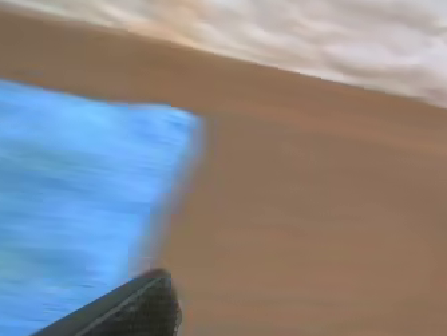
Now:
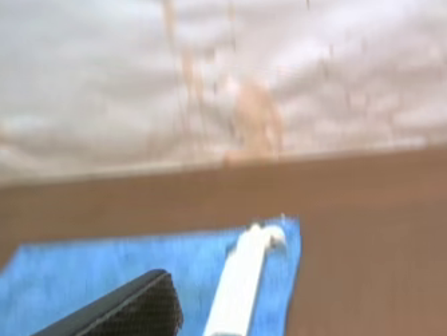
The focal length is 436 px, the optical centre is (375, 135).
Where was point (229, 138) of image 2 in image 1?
[137, 5]
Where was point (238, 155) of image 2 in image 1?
[142, 27]
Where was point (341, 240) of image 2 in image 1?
[238, 148]
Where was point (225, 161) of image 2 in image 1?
[125, 27]
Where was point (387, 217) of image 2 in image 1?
[291, 140]
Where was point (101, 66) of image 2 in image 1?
out of view
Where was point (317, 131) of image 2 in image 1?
[242, 33]
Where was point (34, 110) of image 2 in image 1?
out of view
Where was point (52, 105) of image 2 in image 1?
out of view
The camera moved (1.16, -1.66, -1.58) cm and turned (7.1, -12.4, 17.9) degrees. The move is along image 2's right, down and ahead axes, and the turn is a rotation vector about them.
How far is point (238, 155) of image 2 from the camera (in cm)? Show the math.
In image 1: (142, 27)
Lens distortion: small
Without the rotation = (142, 27) rotated by (-7.1, 12.4, -17.9) degrees = (242, 144)
Parallax in y = 144 - 155 = -11 px
Pixels from centre = 144 - 135 = 9 px
Depth = (focal length · move down - pixels from centre · move ahead) / parallax = (436 · (-1.66) - 9 · (-1.58)) / (-11) = (-723.76 - (-14.22)) / (-11) = -709.54 / (-11) = 64.5 cm
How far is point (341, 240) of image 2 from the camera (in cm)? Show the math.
In image 1: (238, 148)
Lens distortion: small
Without the rotation = (238, 148) rotated by (-7.1, 12.4, -17.9) degrees = (352, 227)
Parallax in y = 227 - 240 = -13 px
Pixels from centre = 227 - 135 = 92 px
Depth = (focal length · move down - pixels from centre · move ahead) / parallax = (436 · (-1.66) - 92 · (-1.58)) / (-13) = (-723.76 - (-145.36)) / (-13) = -578.4 / (-13) = 44.5 cm
